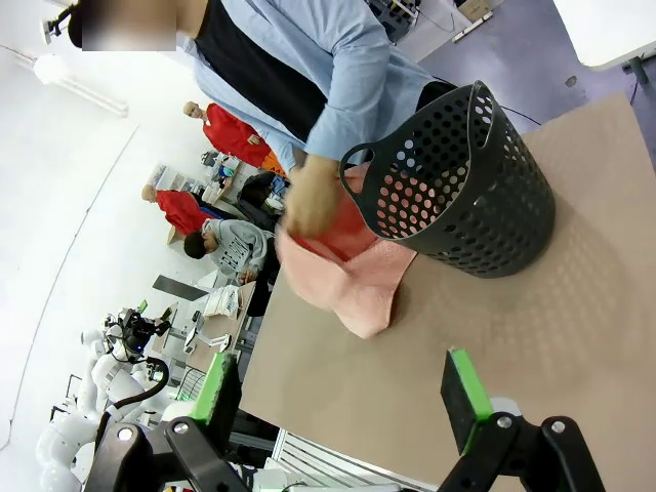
From the look of it, the surface at <213, 335> is 7.8 ft from the camera.
In this image, the depth of the basket at pixel <472, 194> is roughly 1.2 ft.
The z-distance from the camera to the surface at <298, 371> is 3.0 ft.
